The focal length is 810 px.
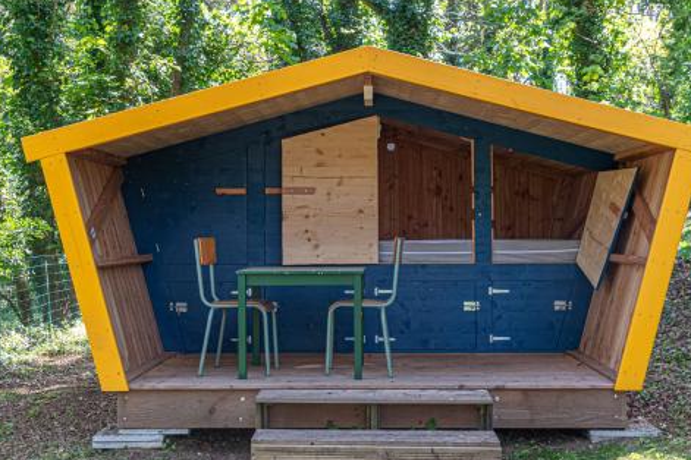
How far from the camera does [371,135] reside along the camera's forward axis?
19.8ft

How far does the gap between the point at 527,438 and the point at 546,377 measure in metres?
0.40

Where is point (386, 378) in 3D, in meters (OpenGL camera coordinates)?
(0.26, -0.94, -5.14)

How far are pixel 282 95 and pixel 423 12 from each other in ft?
28.5

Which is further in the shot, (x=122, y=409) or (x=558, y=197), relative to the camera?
(x=558, y=197)

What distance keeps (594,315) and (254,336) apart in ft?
7.92

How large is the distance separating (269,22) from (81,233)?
758 cm

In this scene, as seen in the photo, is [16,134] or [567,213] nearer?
[567,213]

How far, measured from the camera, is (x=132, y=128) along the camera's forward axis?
4.86m

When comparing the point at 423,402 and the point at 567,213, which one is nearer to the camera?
the point at 423,402

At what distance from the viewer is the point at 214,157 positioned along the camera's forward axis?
607 centimetres

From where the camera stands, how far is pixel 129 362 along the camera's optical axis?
17.3 feet

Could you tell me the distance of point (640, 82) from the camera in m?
11.9

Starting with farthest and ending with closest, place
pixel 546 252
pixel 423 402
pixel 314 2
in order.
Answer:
pixel 314 2
pixel 546 252
pixel 423 402

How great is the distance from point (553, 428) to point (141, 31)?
25.8ft

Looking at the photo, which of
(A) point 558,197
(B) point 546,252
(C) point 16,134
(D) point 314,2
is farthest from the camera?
(D) point 314,2

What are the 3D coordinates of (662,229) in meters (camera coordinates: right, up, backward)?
(1.85, 0.01, -4.74)

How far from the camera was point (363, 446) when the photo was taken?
4.32m

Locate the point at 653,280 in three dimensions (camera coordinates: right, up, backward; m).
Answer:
(1.81, -0.30, -4.77)

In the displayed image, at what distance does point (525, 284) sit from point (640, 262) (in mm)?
1145

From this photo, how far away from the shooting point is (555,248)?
5996 mm

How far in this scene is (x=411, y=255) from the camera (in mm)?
6040

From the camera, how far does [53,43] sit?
33.2ft
